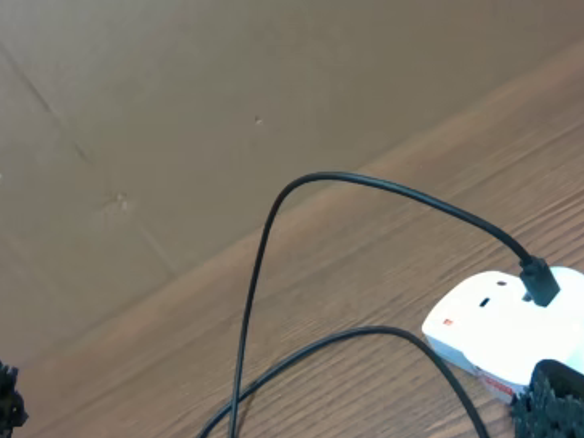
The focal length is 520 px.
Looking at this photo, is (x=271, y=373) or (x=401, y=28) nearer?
(x=271, y=373)

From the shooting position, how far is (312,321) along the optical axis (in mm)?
437

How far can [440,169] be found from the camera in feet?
1.73

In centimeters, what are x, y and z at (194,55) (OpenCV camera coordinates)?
(-10.7, -18.0, 56.1)

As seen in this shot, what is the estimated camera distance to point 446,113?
2.021 ft

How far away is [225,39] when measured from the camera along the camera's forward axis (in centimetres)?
55.8

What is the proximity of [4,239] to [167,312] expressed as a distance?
224 mm

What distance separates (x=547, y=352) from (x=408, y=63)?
428 mm

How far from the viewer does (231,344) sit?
0.47 meters

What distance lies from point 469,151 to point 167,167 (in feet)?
1.10

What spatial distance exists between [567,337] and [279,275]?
1.049 feet

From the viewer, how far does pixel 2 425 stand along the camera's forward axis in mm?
89

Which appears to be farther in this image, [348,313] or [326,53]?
[326,53]

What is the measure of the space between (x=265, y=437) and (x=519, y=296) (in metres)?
0.20

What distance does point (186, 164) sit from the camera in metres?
0.61

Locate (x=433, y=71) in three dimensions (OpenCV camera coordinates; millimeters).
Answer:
(163, -170, 596)

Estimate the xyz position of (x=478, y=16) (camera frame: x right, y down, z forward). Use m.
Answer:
(0.209, -0.227, 0.577)

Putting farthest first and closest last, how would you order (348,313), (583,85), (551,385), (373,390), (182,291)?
(182,291) → (583,85) → (348,313) → (373,390) → (551,385)

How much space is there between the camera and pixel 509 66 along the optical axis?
0.60m

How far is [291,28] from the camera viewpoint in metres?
0.56

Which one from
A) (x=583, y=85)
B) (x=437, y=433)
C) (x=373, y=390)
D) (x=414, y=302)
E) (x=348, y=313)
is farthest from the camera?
(x=583, y=85)

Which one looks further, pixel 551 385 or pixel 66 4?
pixel 66 4

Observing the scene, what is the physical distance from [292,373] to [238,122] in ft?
1.01
